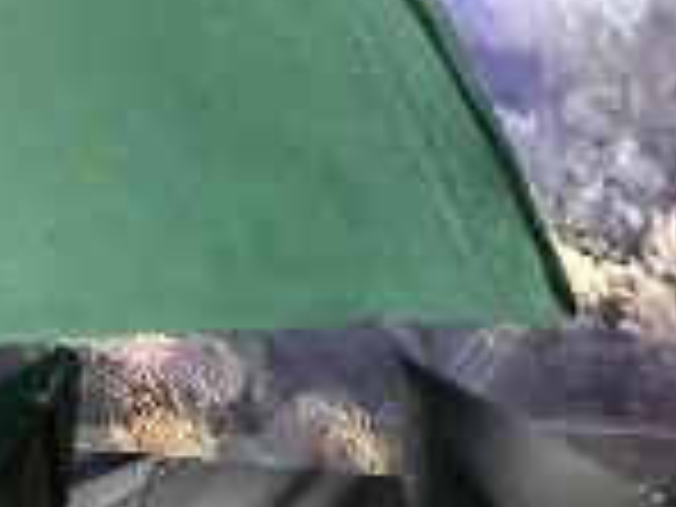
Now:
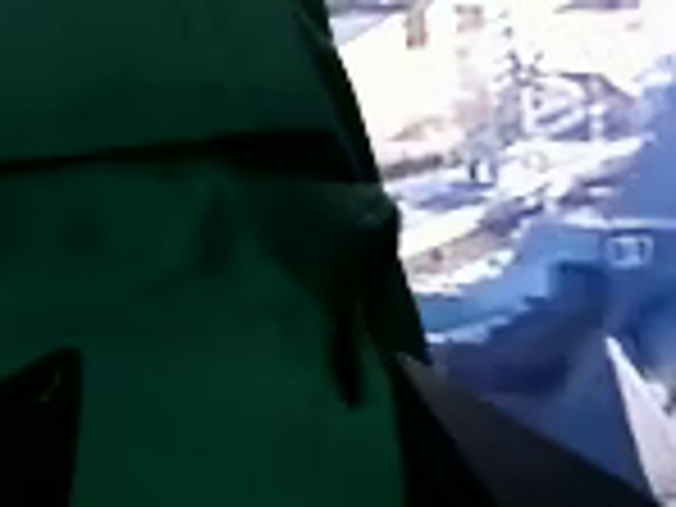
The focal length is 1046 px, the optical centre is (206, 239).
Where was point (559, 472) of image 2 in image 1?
on the gripper
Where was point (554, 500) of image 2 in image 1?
on the gripper
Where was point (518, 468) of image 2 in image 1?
on the gripper
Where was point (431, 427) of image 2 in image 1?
on the gripper
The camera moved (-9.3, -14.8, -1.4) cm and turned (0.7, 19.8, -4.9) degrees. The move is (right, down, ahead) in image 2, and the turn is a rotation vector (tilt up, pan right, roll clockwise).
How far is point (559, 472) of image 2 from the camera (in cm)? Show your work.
Match in image 1: it moves with the camera, so can't triangulate
Depth ~ 11.9 cm
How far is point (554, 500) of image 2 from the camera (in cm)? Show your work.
Match in image 1: it moves with the camera, so can't triangulate
Depth ~ 11.1 cm
